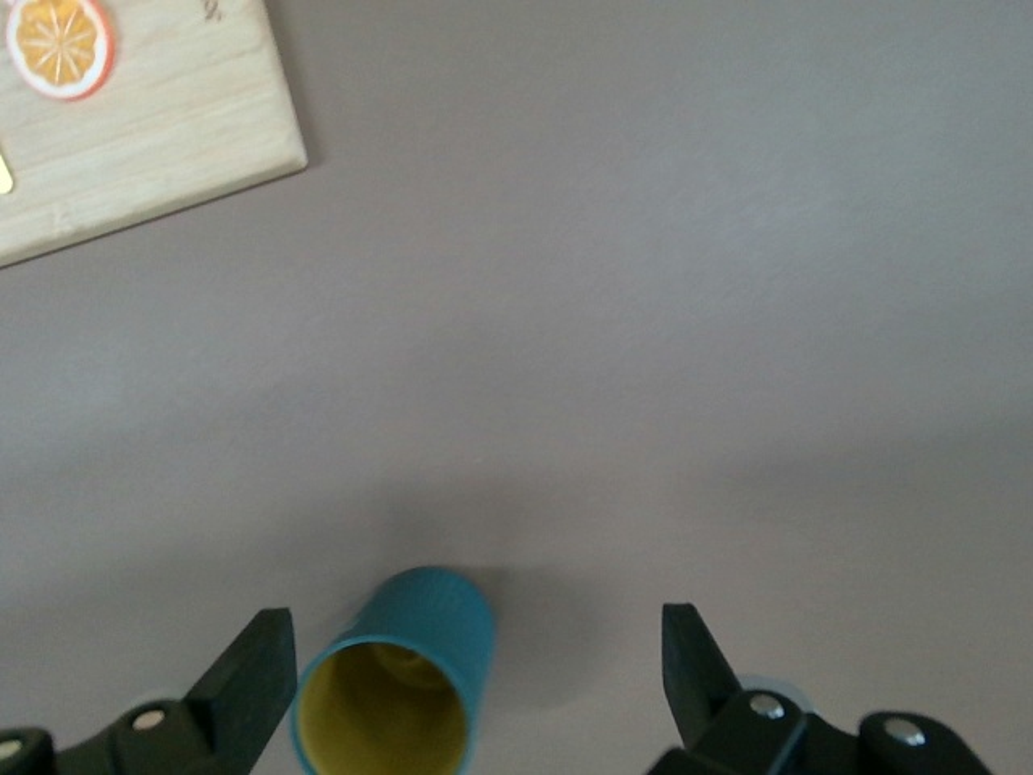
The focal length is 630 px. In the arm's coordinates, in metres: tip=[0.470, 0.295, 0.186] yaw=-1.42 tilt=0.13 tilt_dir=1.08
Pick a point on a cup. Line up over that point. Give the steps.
Cup: pixel (389, 701)
Where the gripper would land: (534, 485)
Error right in the image ≈ -0.074 m
Error up in the image ≈ -0.107 m
Image right, in the arm's axes = (cos(yaw), sin(yaw)) = (cos(-1.42), sin(-1.42)) = (0.150, -0.989)
Image up, in the arm's axes = (-sin(yaw), cos(yaw)) = (0.989, 0.150)
Move = error right * image right + error up * image up = -0.074 * (0.150, -0.989) + (-0.107) * (0.989, 0.150) = (-0.117, 0.057) m
Goal = tip + move = (0.470, 0.295) + (-0.117, 0.057) = (0.353, 0.352) m
Distance to move = sqrt((-0.117)^2 + 0.057^2) = 0.130 m
Lined up before moving (within 0.02 m)? 0.130 >= 0.02, so no
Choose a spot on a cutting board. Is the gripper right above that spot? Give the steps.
Cutting board: pixel (191, 121)
Where the gripper would land: (534, 485)
Error right in the image ≈ -0.183 m
Error up in the image ≈ 0.202 m
Image right, in the arm's axes = (cos(yaw), sin(yaw)) = (cos(-1.42), sin(-1.42)) = (0.150, -0.989)
Image up, in the arm's axes = (-sin(yaw), cos(yaw)) = (0.989, 0.150)
Move = error right * image right + error up * image up = -0.183 * (0.150, -0.989) + 0.202 * (0.989, 0.150) = (0.172, 0.211) m
Goal = tip + move = (0.470, 0.295) + (0.172, 0.211) = (0.642, 0.506) m
Distance to move = sqrt(0.172^2 + 0.211^2) = 0.272 m
Lined up (within 0.02 m)? 0.272 >= 0.02, so no
